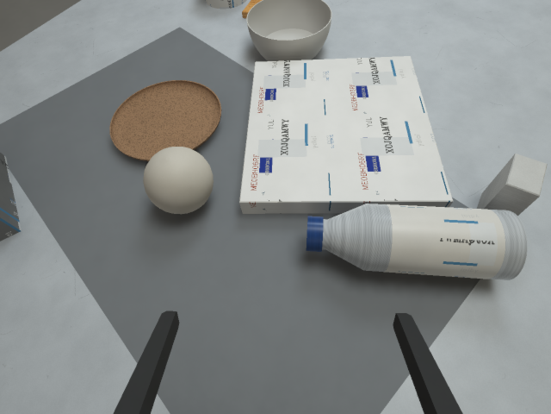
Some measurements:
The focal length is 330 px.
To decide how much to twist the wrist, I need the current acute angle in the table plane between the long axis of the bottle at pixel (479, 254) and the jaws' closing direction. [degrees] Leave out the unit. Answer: 5
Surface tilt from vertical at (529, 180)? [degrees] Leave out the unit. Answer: 90
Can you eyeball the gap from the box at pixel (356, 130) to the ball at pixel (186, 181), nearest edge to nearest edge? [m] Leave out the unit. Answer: 0.027
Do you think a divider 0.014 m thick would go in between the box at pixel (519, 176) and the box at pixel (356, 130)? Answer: Yes
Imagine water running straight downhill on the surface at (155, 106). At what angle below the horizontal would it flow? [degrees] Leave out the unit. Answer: 0
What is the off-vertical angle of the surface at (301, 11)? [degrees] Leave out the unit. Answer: 16
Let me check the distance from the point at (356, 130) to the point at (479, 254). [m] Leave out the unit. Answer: 0.170
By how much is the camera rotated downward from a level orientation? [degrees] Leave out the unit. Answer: 58
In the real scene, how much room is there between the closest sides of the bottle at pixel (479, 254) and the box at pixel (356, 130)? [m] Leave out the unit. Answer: 0.012
